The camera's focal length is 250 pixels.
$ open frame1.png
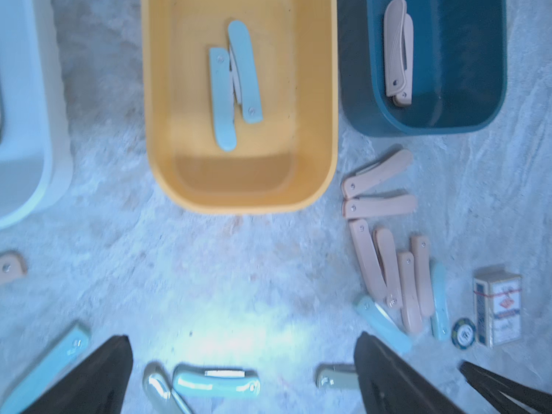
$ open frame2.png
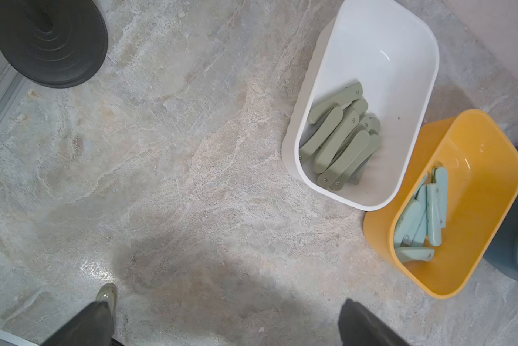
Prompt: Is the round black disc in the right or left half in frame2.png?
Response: Left

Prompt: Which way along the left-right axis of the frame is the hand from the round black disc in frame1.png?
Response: Left

